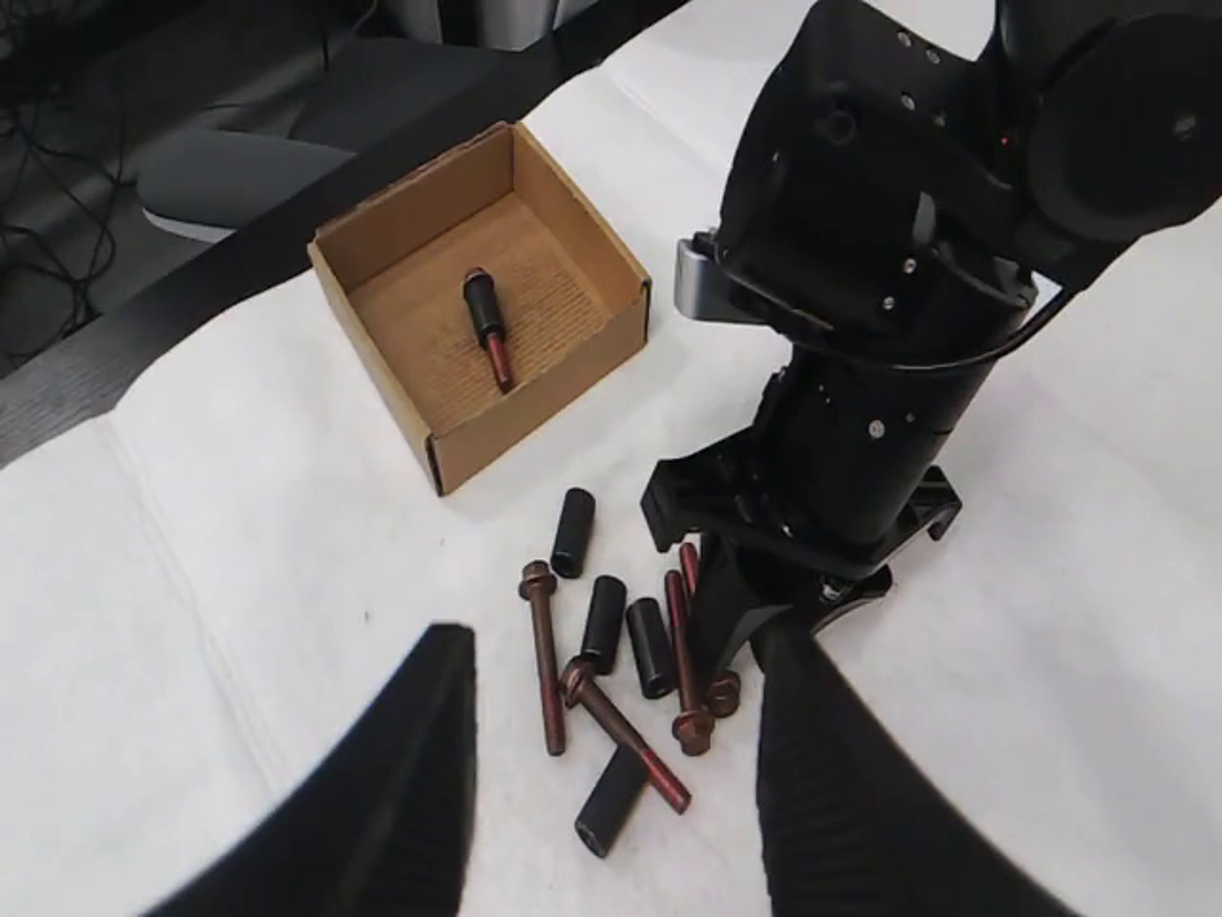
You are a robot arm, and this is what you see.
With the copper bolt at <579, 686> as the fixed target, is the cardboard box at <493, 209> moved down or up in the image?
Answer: Down.
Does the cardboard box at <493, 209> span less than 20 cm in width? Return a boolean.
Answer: True
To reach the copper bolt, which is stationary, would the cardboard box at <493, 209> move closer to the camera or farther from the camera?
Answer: Closer.
